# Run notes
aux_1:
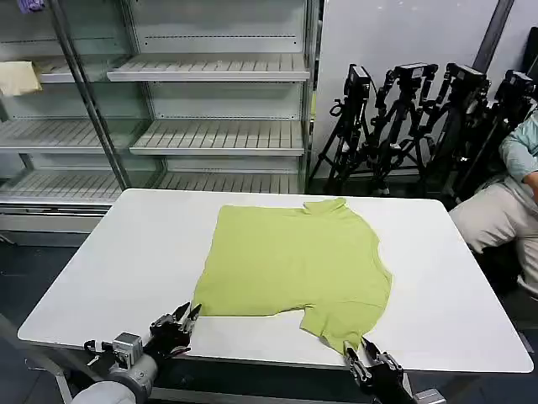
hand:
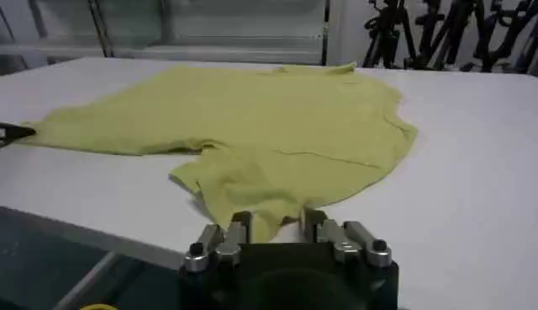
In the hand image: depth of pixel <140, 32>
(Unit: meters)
Approx. 1.36 m.

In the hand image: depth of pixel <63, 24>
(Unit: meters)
Approx. 1.64 m.

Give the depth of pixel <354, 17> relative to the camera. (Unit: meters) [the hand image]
Approx. 1.46 m.

